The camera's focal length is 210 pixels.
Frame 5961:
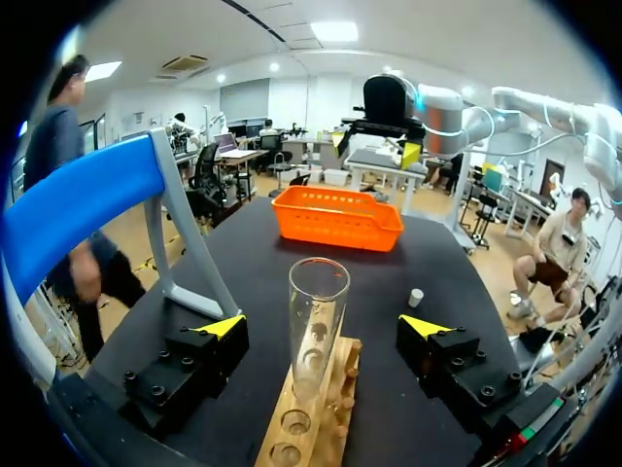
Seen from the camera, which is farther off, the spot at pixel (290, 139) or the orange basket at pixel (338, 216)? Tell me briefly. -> Probably the spot at pixel (290, 139).
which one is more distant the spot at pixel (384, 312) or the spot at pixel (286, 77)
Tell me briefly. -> The spot at pixel (286, 77), I'd say.
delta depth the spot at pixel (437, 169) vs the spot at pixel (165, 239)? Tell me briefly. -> 224.1 centimetres.
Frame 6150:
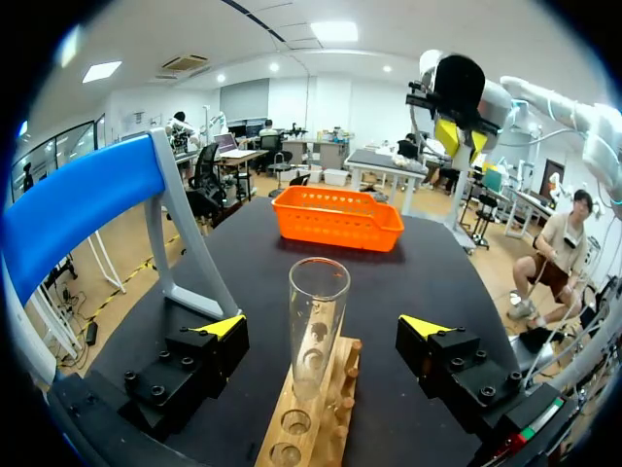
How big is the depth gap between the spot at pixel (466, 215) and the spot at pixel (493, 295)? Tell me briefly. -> Estimated 159.5 centimetres.
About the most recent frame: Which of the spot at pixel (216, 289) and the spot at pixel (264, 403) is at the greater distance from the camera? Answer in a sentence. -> The spot at pixel (216, 289) is further.
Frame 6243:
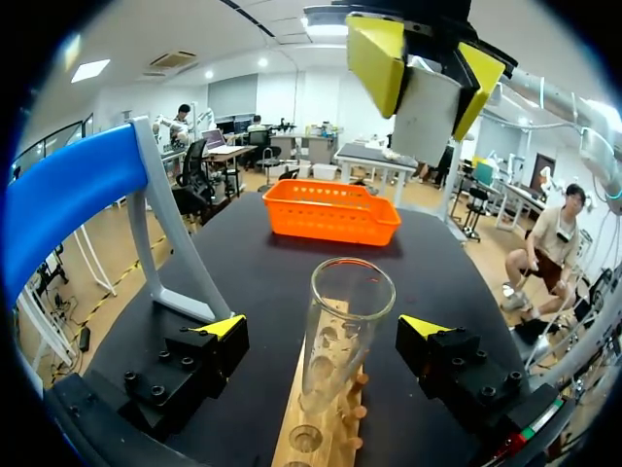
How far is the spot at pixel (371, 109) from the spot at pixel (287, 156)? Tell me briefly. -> 245.9 centimetres or so.
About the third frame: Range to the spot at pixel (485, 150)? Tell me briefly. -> Around 384.7 centimetres.
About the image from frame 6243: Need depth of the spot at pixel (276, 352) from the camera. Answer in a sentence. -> It's about 22.7 centimetres away.
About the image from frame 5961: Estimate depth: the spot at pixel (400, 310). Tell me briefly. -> Close to 31.2 centimetres.
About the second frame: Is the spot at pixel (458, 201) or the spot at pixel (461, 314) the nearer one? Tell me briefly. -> Looks like the spot at pixel (461, 314).
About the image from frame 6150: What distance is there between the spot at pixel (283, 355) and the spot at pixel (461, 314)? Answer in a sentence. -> I'd say 31.0 centimetres.
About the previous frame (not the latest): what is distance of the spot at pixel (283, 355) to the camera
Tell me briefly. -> 23.8 centimetres, roughly.
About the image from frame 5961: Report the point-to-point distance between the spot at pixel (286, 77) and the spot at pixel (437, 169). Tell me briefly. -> approx 442.4 centimetres
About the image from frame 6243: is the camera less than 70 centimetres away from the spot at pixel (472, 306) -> yes
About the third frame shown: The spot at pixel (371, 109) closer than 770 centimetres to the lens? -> yes
